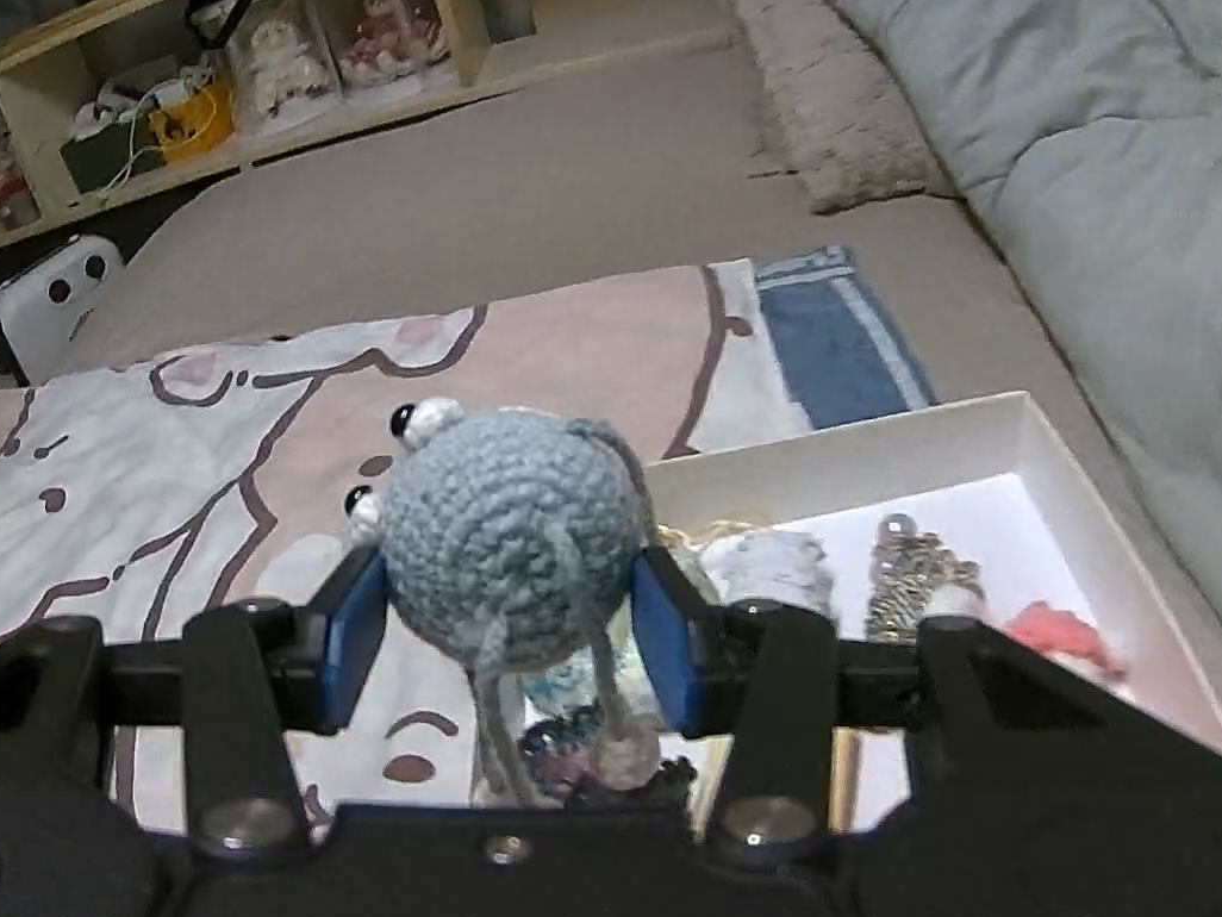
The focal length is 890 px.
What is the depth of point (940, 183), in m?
0.700
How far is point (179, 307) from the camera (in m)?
0.870
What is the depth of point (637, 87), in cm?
104.0
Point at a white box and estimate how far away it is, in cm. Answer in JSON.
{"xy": [1058, 465], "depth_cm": 35.2}
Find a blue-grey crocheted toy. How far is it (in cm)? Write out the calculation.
Position in the image: (510, 536)
Edge pixels: (414, 631), (651, 507)
Size in pixels = √((651 − 414)² + (631 − 507)²) = 267 px
Real size ≈ 4.0 cm
Distance = focal length × real size / size in pixels = 890 × 4.0 / 267 = 13.3 cm
